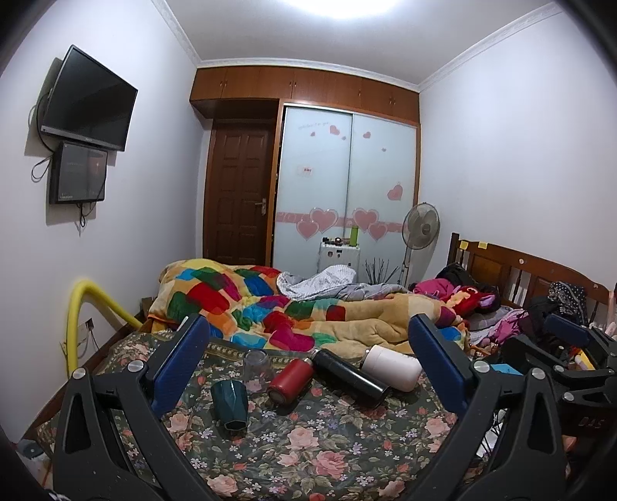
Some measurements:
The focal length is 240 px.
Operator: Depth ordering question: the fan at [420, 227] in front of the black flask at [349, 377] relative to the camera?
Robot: no
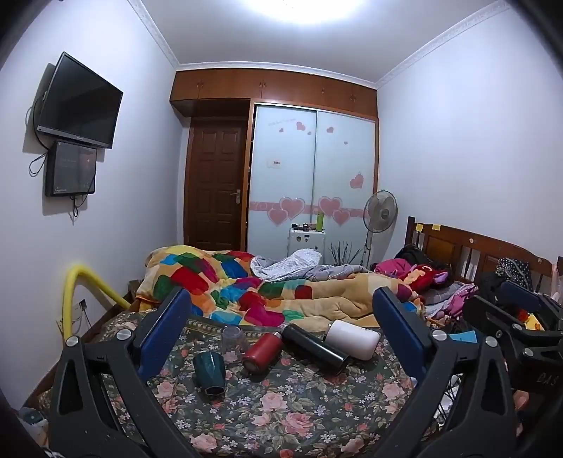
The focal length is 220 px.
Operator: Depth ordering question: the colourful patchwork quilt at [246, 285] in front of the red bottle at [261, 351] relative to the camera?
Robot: no
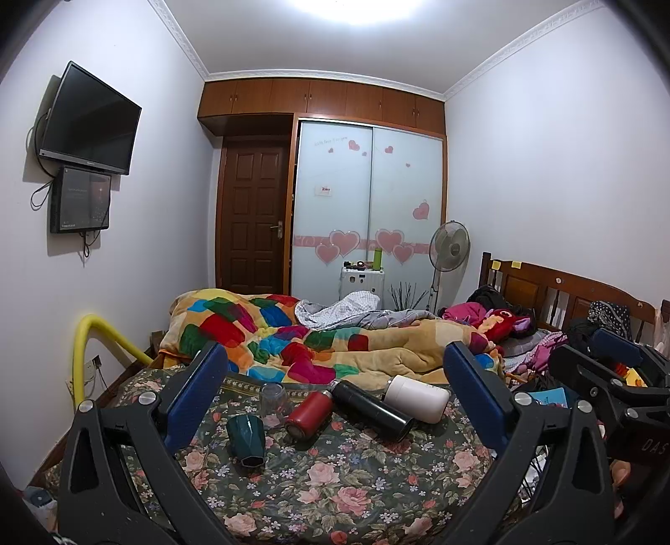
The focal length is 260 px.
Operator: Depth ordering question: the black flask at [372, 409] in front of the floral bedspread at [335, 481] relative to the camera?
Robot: no
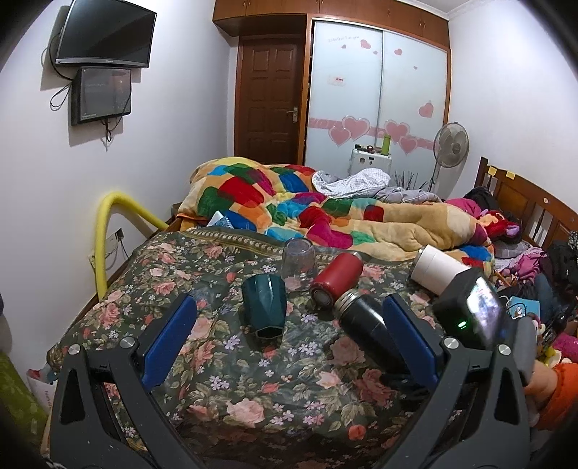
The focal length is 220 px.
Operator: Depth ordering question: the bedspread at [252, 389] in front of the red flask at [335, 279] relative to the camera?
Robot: yes
